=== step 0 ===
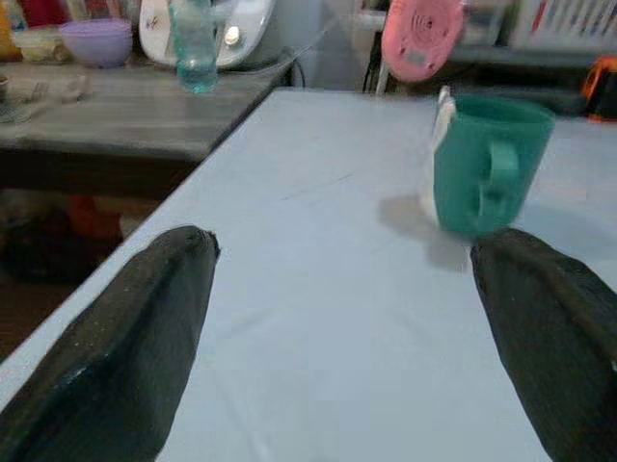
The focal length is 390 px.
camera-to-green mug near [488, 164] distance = 0.257 m
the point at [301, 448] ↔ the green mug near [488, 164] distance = 0.204 m
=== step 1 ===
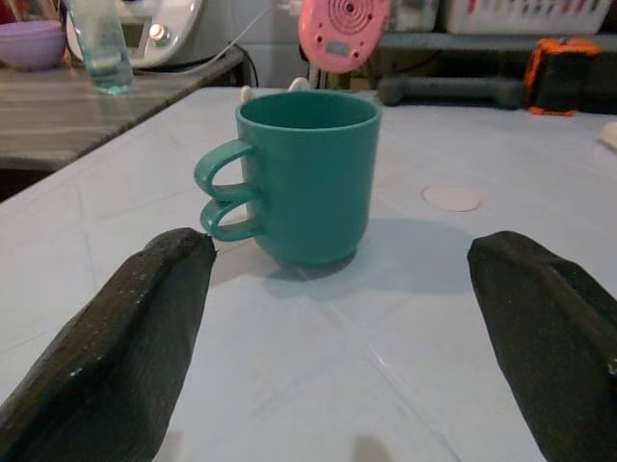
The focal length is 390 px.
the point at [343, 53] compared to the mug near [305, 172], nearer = The mug near [305, 172]
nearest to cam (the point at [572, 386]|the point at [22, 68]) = The point at [572, 386]
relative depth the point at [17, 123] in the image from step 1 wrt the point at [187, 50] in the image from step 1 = -0.245 m
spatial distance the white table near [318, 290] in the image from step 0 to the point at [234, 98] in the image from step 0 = 0.500 m
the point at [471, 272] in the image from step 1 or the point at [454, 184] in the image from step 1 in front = The point at [471, 272] in the image from step 1
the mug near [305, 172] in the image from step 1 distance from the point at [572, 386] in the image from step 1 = 0.149 m
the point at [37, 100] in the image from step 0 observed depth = 0.629 m
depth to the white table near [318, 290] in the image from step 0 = 0.256 m
